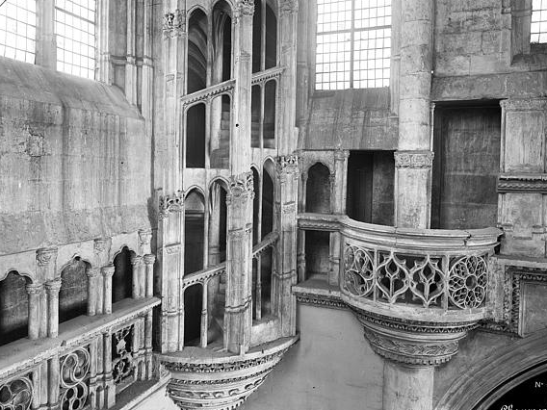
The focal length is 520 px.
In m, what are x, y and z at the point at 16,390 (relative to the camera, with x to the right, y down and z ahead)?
(-2.97, 2.15, 5.96)

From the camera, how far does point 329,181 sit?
1077cm

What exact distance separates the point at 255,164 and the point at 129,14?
10.2ft

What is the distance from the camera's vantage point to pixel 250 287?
8689 mm

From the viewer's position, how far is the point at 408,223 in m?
9.39

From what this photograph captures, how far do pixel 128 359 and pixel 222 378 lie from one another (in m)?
1.62

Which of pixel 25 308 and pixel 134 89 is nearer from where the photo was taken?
pixel 25 308

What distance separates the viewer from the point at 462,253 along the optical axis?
8360 mm

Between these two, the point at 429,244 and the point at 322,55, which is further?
the point at 322,55

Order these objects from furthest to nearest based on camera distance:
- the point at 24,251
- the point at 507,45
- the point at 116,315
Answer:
the point at 507,45 → the point at 116,315 → the point at 24,251

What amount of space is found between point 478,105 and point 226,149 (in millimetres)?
4880

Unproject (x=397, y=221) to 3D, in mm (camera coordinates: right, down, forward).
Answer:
(2241, 303, 9519)

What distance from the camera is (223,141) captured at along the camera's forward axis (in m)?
9.10

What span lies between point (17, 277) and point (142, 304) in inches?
74.2

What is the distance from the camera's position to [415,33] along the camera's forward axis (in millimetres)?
9196

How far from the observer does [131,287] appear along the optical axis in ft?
26.1

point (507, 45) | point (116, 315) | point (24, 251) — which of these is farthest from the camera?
point (507, 45)

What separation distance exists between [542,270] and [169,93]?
21.6ft

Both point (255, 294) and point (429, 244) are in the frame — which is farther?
point (255, 294)

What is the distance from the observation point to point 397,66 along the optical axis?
9746 mm

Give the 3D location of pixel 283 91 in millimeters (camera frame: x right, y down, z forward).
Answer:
(187, -2115, 9671)

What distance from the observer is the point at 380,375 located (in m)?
9.78

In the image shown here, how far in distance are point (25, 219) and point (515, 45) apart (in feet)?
27.4
